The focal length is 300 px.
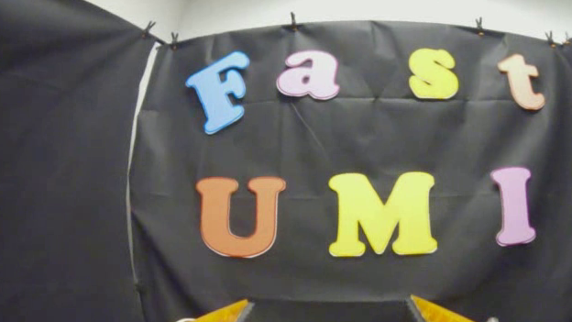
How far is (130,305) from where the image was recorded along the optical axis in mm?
825

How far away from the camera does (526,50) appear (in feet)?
3.113

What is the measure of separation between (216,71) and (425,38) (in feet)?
2.897

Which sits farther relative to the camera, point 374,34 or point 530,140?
point 374,34

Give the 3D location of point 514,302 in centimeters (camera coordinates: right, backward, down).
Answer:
(76.5, -66.0, 54.4)

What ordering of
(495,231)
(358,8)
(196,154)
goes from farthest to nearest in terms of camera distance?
(358,8), (196,154), (495,231)

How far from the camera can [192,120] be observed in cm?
109.5

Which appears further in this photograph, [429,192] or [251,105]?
[251,105]

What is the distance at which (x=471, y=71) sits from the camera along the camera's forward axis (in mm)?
982

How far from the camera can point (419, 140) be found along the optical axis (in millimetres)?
931

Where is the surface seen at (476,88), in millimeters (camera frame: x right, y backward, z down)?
(727, -953, -352)

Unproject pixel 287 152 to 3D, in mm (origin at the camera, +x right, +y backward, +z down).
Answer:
(4, -989, -32)

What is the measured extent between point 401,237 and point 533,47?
1.259 m

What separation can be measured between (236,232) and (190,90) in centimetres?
68.0

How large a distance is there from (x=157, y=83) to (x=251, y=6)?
721 millimetres

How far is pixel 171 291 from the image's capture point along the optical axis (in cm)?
88.7

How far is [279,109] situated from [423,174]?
22.17 inches

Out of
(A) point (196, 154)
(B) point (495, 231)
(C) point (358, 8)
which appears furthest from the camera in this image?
(C) point (358, 8)

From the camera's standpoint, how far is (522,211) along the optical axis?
2.450ft

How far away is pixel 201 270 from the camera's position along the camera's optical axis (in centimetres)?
89.3

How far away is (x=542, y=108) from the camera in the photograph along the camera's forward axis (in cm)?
83.8

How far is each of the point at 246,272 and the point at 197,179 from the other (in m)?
0.401

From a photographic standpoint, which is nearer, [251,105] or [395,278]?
[395,278]
